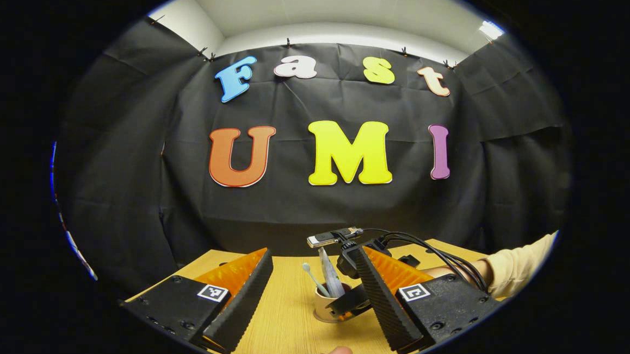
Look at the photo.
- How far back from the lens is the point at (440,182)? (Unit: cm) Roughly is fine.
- about 65cm
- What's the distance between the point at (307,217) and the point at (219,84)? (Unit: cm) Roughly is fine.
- about 82cm
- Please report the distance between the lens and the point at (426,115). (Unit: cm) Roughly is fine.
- about 68cm
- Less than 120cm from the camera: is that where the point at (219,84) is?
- yes
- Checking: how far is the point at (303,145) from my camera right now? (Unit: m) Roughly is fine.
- about 0.65m
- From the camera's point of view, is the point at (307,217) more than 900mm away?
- no
